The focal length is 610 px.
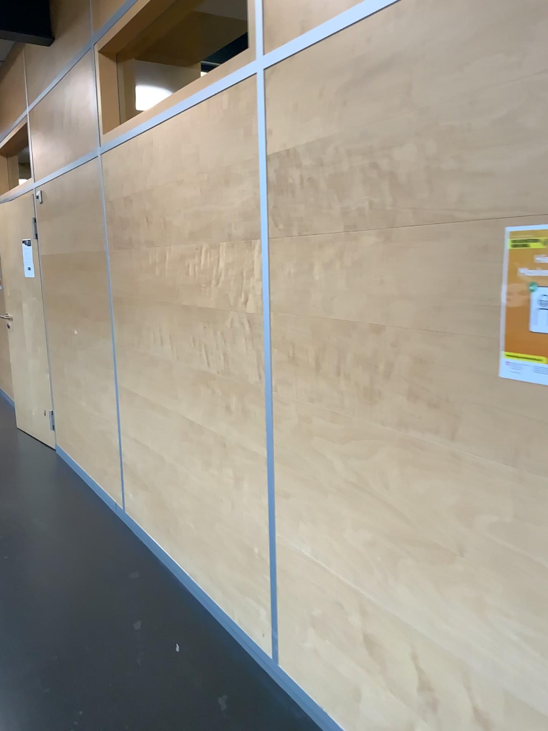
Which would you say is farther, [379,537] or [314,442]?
[314,442]

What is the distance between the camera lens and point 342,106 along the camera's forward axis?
156 cm

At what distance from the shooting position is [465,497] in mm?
1341

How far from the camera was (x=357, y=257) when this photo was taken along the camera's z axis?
1.58 m

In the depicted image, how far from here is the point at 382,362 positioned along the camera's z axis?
5.03 feet

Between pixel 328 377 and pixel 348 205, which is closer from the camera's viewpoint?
pixel 348 205

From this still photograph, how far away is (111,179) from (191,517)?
5.91ft

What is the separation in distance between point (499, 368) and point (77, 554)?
2589 millimetres

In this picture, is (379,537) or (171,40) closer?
(379,537)

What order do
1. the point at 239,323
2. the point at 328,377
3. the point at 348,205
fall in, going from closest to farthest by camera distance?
the point at 348,205
the point at 328,377
the point at 239,323

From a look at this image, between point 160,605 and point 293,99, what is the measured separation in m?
2.09

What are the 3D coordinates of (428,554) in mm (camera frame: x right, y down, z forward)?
(374, 473, 1458)

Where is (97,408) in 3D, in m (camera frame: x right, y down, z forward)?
(-1.12, 0.32, 3.85)

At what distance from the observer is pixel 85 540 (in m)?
3.28

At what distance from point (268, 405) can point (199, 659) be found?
102 centimetres

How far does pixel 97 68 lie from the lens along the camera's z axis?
3076 millimetres

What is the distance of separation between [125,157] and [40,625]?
217cm

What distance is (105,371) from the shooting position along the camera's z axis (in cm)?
362

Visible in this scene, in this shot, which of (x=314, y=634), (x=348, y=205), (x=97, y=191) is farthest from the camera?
(x=97, y=191)

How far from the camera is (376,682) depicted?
5.48 ft

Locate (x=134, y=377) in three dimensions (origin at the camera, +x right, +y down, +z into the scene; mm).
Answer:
(-732, 103, 3195)

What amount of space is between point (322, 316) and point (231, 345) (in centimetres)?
57

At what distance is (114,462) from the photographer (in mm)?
3646
